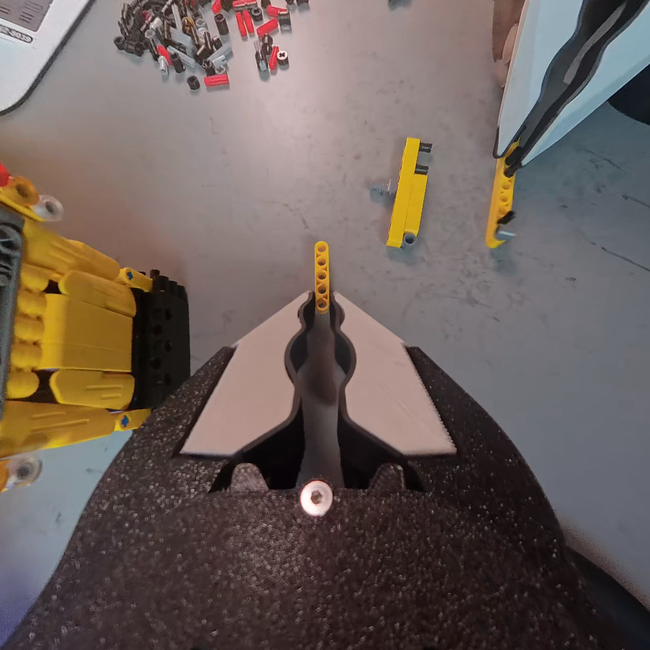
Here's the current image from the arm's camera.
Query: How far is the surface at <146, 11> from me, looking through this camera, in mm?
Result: 198 mm.
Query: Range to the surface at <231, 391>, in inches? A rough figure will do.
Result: 3 in.
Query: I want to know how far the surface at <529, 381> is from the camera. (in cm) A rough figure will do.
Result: 15 cm.
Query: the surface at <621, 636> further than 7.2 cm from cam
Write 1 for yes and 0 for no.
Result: 1
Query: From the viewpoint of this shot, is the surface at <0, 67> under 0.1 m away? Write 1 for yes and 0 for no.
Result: 0
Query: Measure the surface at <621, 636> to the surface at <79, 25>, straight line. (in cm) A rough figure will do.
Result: 47 cm.
